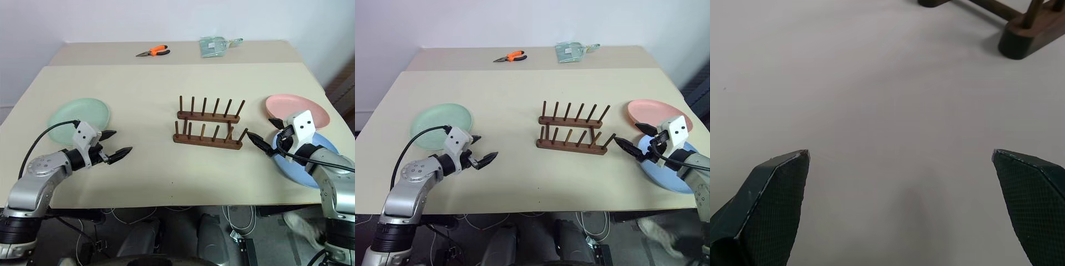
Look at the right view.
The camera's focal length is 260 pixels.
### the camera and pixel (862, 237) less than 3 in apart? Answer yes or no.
No

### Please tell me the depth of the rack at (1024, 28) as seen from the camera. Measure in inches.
7.4 in

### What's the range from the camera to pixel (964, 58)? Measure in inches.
7.9 in

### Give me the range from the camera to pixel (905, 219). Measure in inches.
4.9 in

